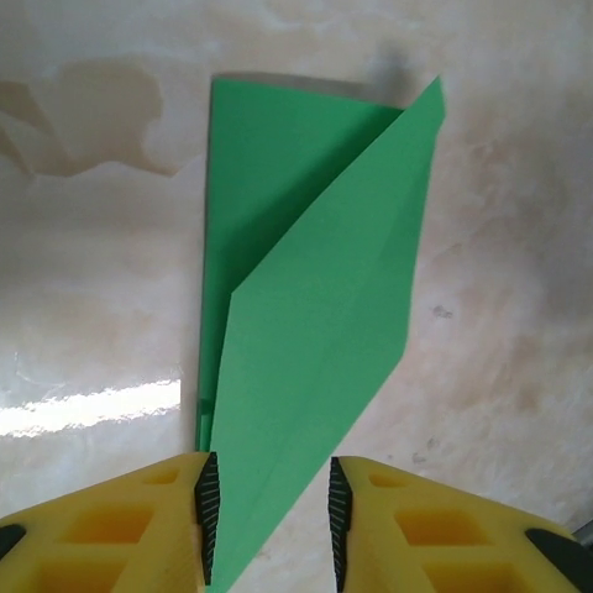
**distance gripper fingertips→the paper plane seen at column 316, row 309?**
7.4 cm

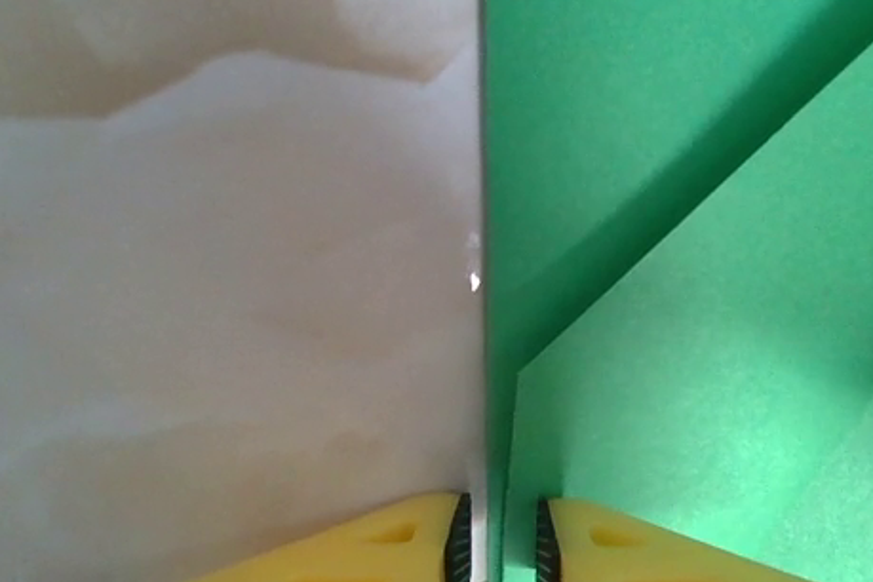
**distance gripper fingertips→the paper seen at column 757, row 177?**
5.4 cm

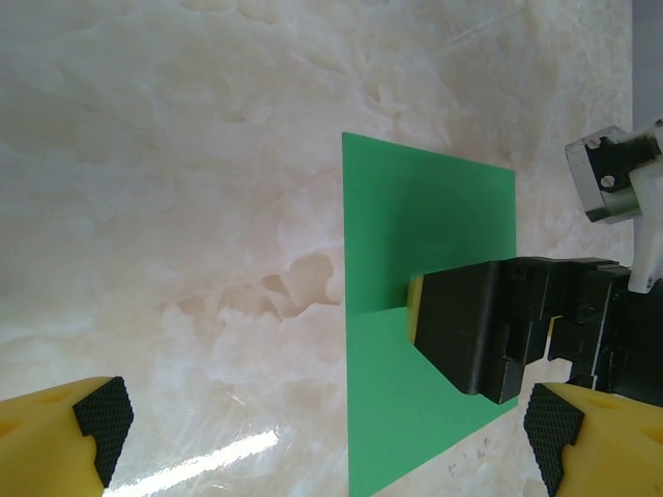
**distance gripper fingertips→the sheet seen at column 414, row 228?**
16.2 cm

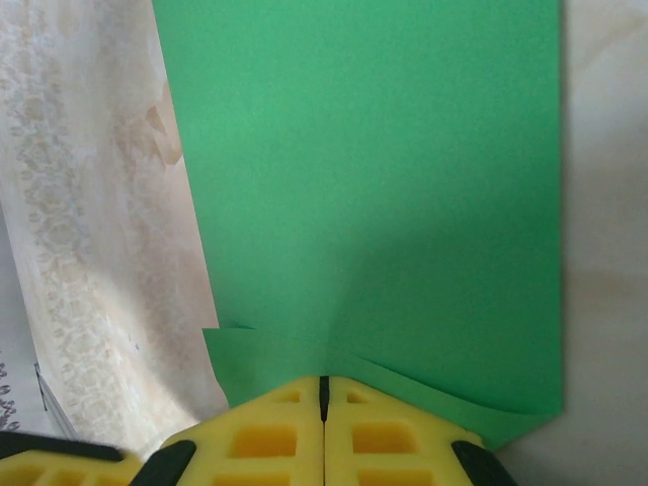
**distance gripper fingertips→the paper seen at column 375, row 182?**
5.2 cm

